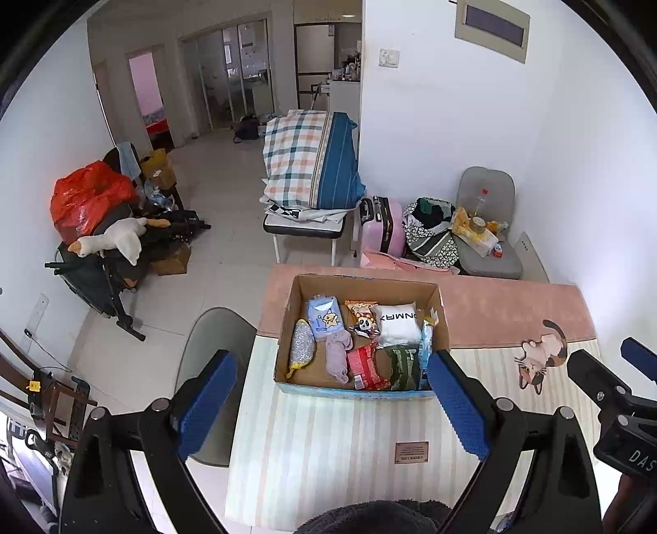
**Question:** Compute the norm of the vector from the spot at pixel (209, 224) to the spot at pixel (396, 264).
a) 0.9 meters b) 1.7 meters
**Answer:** b) 1.7 meters

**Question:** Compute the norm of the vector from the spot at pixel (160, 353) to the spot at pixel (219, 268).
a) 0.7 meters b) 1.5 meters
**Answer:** a) 0.7 meters

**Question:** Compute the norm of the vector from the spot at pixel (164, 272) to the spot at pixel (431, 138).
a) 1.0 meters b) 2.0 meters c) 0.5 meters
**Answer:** b) 2.0 meters

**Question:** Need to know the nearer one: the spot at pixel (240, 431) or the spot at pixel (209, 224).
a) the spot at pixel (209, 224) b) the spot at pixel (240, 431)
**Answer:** b) the spot at pixel (240, 431)

